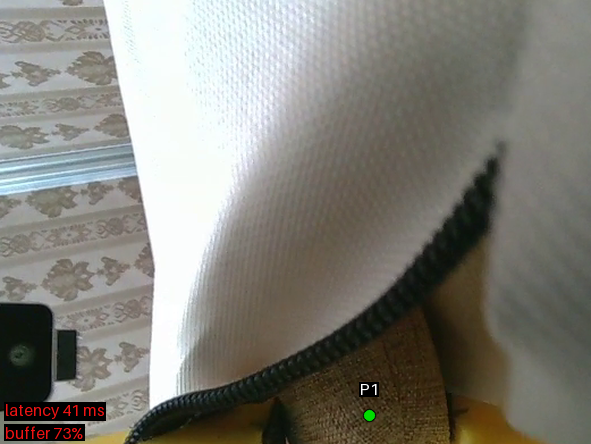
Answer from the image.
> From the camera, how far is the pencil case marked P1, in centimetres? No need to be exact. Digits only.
8
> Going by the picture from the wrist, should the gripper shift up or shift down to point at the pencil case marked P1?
up
